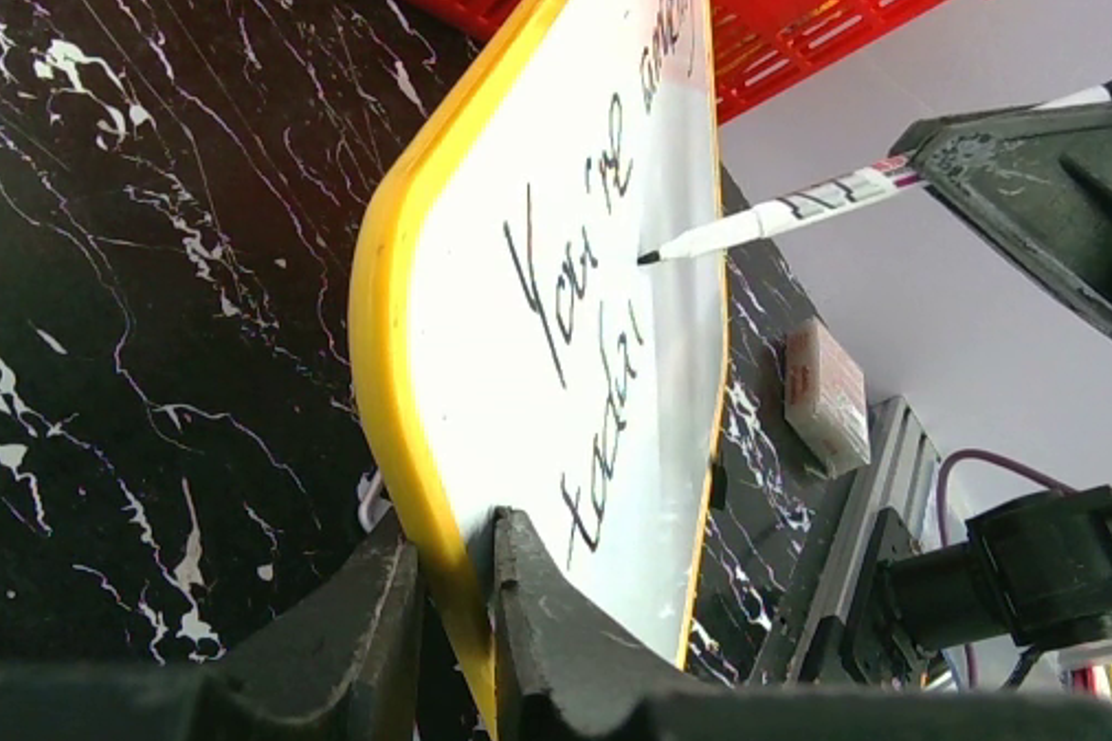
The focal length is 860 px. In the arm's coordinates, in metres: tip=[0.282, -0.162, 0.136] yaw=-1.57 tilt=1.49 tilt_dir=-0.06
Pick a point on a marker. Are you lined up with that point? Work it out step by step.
Marker: pixel (871, 183)
Going straight down, the gripper lands at: (451, 532)
Offset right in the image ≈ 0.101 m
Offset up in the image ≈ 0.120 m
Image right, in the arm's axes = (cos(yaw), sin(yaw)) = (cos(-1.57), sin(-1.57)) = (0.001, -1.000)
Image up, in the arm's axes = (-sin(yaw), cos(yaw)) = (1.000, 0.001)
Move = offset right × image right + offset up × image up = 0.101 × (0.001, -1.000) + 0.120 × (1.000, 0.001) = (0.120, -0.101) m
New position = tip + move = (0.282, -0.162) + (0.120, -0.101) = (0.402, -0.263) m
Distance to move = √(0.120² + (-0.101)²) = 0.157 m
Lined up (within 0.02 m)? 0.157 ≥ 0.02, so no
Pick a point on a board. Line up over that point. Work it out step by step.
Board: pixel (539, 374)
Going straight down, the gripper lands at: (451, 532)
Offset right in the image ≈ 0.012 m
Offset up in the image ≈ 0.034 m
Image right, in the arm's axes = (cos(yaw), sin(yaw)) = (cos(-1.57), sin(-1.57)) = (0.001, -1.000)
Image up, in the arm's axes = (-sin(yaw), cos(yaw)) = (1.000, 0.001)
Move = offset right × image right + offset up × image up = 0.012 × (0.001, -1.000) + 0.034 × (1.000, 0.001) = (0.034, -0.012) m
New position = tip + move = (0.282, -0.162) + (0.034, -0.012) = (0.316, -0.174) m
Distance to move = √(0.034² + (-0.012)²) = 0.036 m
Lined up before the move (within 0.02 m)? 0.036 ≥ 0.02, so no
